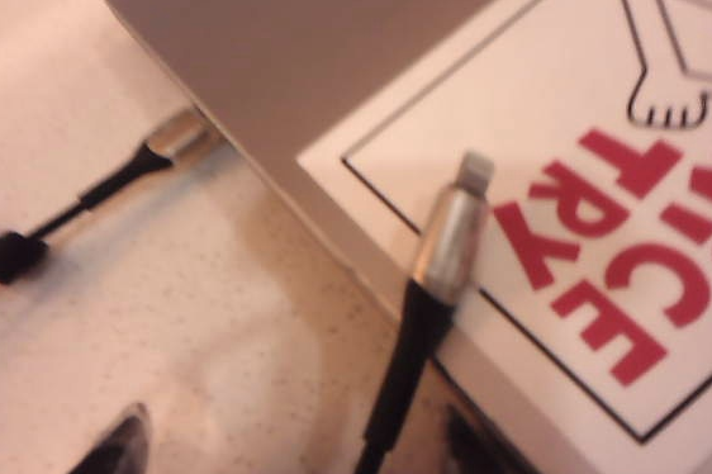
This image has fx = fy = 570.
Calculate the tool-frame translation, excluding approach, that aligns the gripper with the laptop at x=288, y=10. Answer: Left 7 millimeters, then up 47 millimeters.
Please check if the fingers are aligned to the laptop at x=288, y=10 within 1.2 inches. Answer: No.
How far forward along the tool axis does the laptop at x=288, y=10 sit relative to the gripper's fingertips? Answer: 105 millimeters.
